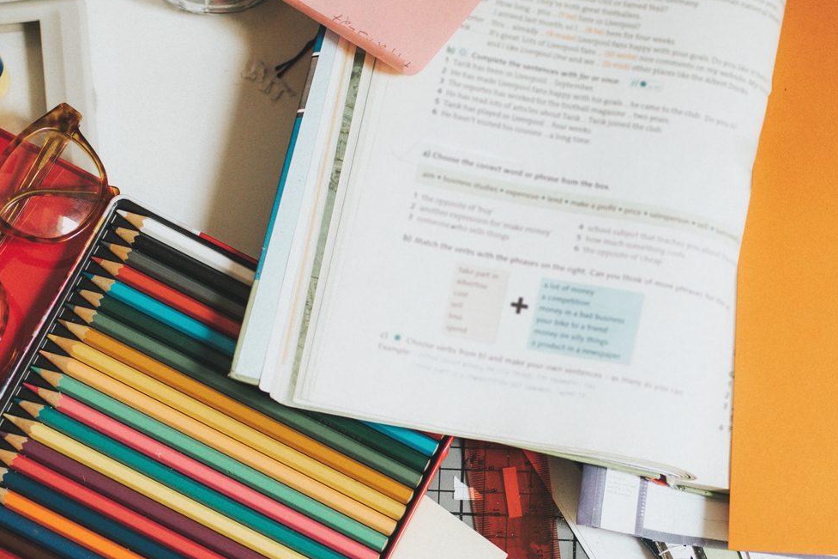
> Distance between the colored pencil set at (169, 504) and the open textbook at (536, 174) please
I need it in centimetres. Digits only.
20.7
